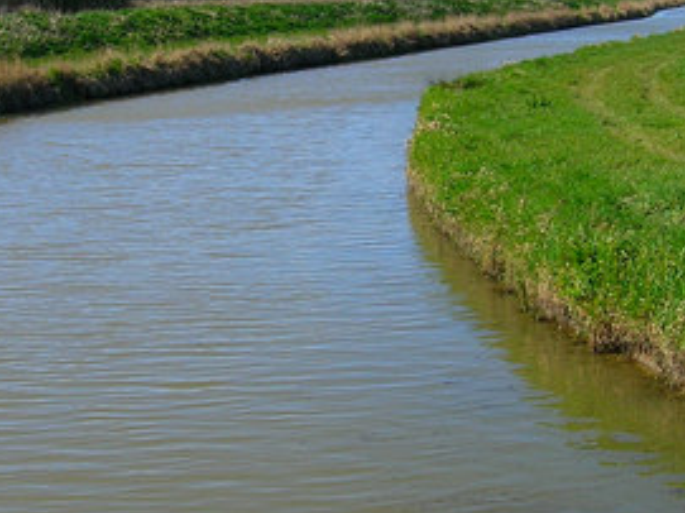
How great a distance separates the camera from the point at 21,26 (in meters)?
41.7

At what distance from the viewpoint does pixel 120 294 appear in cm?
1278

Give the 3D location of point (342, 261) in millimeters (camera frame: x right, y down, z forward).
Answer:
(-2, 51, 14462)

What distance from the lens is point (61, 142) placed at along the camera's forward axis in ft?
83.1

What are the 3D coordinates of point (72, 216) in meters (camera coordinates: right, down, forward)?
(-3.36, -0.50, 17.15)

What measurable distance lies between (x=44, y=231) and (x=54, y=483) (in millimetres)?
8355

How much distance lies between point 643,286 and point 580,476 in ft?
8.49

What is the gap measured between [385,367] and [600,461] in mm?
2279

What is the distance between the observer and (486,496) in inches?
317

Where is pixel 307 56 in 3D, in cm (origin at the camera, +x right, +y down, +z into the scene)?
(-117, -659, 4560)

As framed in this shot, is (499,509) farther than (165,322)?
No

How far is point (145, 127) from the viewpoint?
2794cm

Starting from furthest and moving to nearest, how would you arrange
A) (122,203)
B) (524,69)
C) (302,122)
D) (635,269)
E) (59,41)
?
1. (59,41)
2. (524,69)
3. (302,122)
4. (122,203)
5. (635,269)

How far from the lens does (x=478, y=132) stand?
20233mm

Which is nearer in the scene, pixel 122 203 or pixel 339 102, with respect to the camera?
pixel 122 203

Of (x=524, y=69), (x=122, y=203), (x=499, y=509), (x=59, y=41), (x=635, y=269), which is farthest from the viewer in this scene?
(x=59, y=41)

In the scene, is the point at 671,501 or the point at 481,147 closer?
the point at 671,501

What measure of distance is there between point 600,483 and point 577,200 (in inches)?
219

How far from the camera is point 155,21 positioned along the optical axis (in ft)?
157

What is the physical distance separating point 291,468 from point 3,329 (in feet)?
13.2

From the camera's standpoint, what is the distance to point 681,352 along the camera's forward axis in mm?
9919

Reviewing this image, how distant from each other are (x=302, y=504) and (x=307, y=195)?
11198 millimetres

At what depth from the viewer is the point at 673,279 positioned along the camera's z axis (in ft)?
34.0
